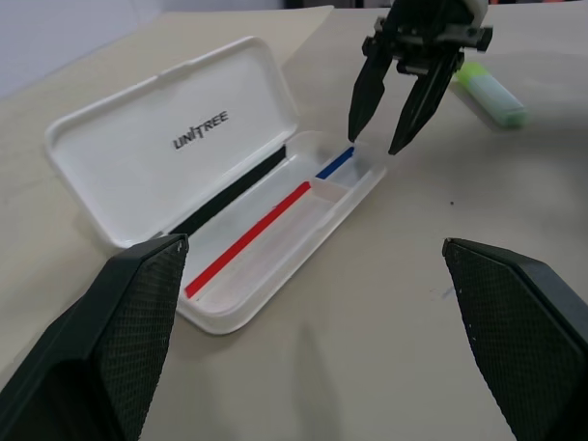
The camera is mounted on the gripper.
Q1. Camera distance of the spot at x=177, y=260 (cm)? Round it.
A1. 10

Q2. Camera distance of the pencil case seen at x=228, y=147 (cm)? Round it.
A2. 29

Q3. Camera distance of the spot at x=205, y=99 (cm)? Round it.
A3. 27

